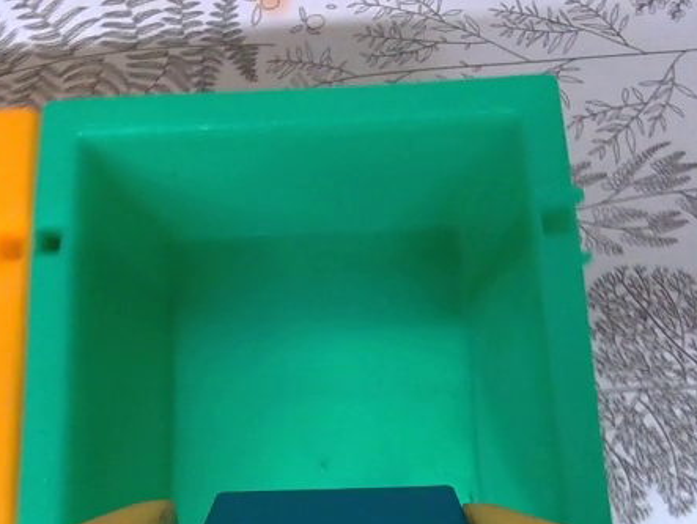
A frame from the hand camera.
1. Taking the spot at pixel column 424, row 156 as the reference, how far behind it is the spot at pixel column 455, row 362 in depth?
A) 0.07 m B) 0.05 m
B
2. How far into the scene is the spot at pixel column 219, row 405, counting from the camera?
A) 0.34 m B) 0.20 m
B
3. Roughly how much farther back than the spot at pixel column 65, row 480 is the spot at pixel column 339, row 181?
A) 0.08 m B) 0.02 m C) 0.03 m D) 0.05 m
D
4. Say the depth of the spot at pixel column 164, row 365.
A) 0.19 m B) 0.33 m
A
